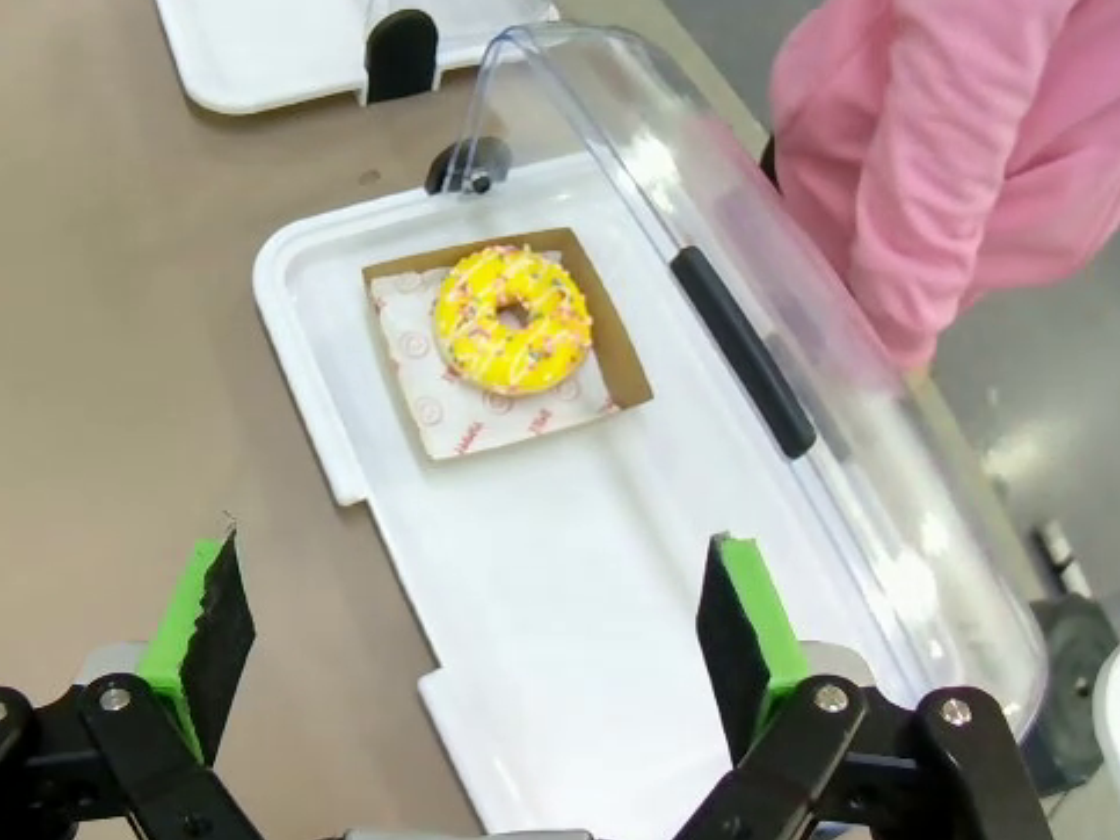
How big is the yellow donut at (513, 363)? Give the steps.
True size: about 9.4 cm
Edges: (434, 320), (590, 320)
Size in the image = 590 - 434 = 156 px
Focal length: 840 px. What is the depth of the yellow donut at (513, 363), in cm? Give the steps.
Distance from the camera = focal length * true size / size in the image = 840 * 9.4 / 156 = 50.6 cm
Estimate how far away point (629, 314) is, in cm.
54.4
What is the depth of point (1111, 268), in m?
2.081
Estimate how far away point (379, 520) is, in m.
0.433
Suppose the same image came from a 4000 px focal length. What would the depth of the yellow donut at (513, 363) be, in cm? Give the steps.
Distance from the camera = focal length * true size / size in the image = 4000 * 9.4 / 156 = 241.0 cm
